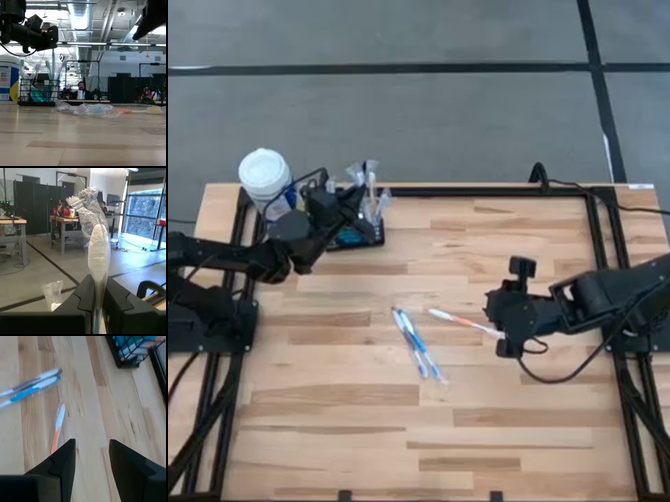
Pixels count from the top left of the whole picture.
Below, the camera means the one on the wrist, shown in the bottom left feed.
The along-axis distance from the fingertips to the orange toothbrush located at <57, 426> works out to 18.1cm.
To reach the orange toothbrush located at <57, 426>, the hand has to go left.
